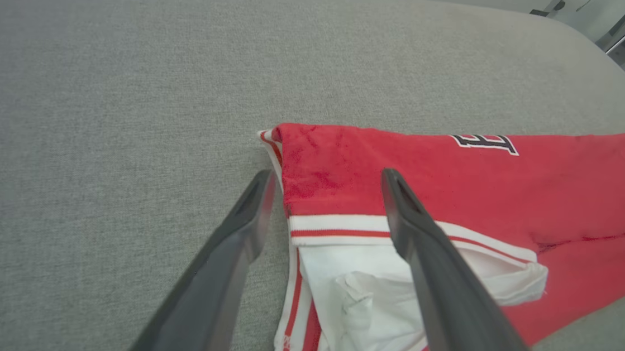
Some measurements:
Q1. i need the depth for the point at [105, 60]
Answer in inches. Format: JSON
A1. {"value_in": 8.2}

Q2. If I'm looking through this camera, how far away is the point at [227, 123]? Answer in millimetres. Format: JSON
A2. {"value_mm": 201}

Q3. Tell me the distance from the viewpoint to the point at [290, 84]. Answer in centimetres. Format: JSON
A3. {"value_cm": 23.0}

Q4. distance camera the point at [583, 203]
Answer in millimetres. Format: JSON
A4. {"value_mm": 226}

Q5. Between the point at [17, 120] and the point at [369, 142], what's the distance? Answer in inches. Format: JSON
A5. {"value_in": 9.4}

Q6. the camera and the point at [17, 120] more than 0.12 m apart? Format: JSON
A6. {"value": true}

